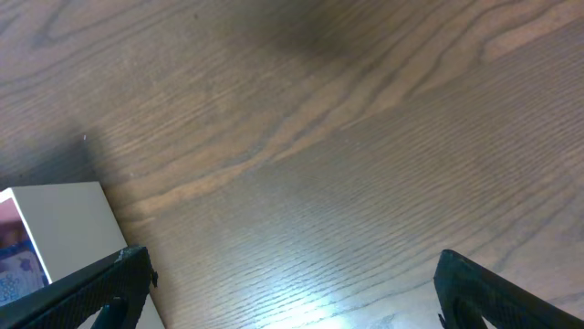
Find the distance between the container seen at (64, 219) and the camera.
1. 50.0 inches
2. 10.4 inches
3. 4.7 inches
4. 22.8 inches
2
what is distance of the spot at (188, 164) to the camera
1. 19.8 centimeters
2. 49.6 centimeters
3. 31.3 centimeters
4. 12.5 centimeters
3
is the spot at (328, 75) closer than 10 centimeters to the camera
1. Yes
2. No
2
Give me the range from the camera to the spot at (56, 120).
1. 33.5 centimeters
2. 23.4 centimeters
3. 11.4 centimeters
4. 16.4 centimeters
1
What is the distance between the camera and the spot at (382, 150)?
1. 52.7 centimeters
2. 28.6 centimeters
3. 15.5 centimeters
2
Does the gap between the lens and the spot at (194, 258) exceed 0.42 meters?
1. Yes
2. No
2
